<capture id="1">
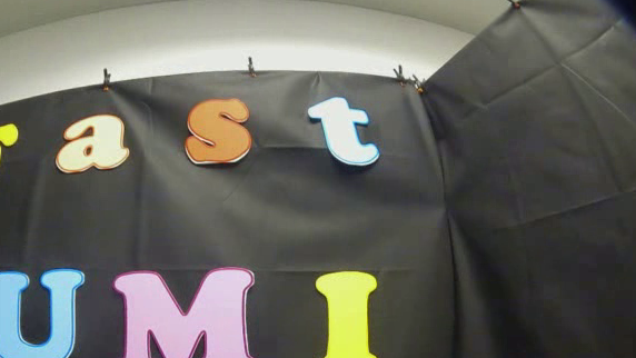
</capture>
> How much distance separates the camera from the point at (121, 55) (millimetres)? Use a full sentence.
The depth at the point at (121, 55) is 1377 mm.
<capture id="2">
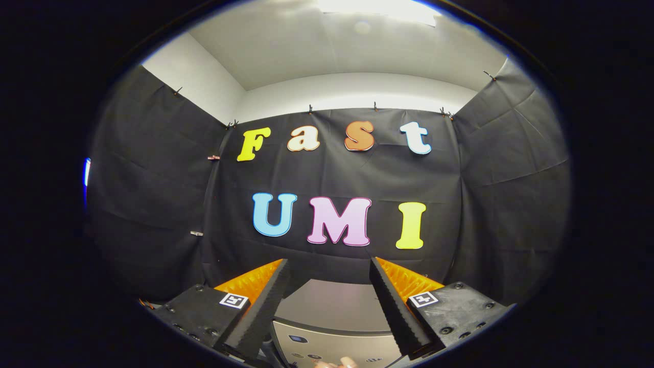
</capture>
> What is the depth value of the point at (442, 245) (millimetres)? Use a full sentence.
Measured from the camera, the point at (442, 245) is 705 mm away.
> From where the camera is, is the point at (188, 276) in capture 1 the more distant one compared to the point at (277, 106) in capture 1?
No
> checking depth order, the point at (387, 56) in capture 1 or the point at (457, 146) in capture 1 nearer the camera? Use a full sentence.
Of the point at (387, 56) in capture 1 and the point at (457, 146) in capture 1, the camera is closer to the point at (457, 146) in capture 1.
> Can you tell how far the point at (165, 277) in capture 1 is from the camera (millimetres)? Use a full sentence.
The photo places the point at (165, 277) in capture 1 at a depth of 770 mm.
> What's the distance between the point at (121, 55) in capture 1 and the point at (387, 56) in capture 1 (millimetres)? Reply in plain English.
Straight-line distance, the point at (121, 55) in capture 1 to the point at (387, 56) in capture 1: 1172 mm.
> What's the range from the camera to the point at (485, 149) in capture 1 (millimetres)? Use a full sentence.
The camera is separated from the point at (485, 149) in capture 1 by 930 mm.
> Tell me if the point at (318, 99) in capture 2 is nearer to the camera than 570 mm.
No
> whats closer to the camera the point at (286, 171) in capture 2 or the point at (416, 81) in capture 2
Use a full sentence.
Between the point at (286, 171) in capture 2 and the point at (416, 81) in capture 2, the lens is nearest to the point at (286, 171) in capture 2.
